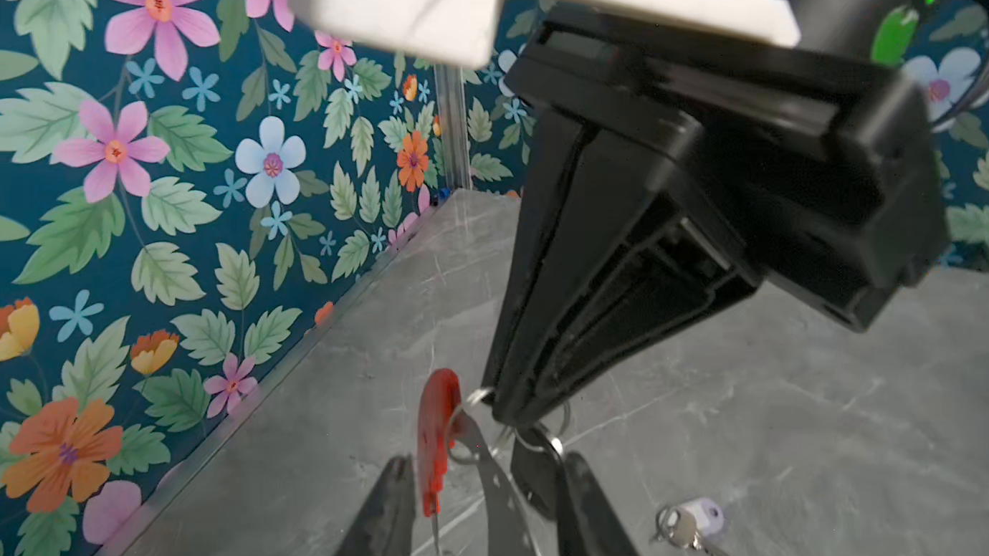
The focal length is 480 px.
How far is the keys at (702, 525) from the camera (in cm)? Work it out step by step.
Actual size ~ 3.7 cm
Edge pixels: (693, 549), (713, 501)
Size in the image = sqrt((713 - 693)**2 + (549 - 501)**2) = 52 px
Depth = focal length * actual size / size in the image = 480 * 3.7 / 52 = 34.2 cm
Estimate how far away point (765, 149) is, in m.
0.099
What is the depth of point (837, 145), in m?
0.082
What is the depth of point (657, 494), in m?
0.373
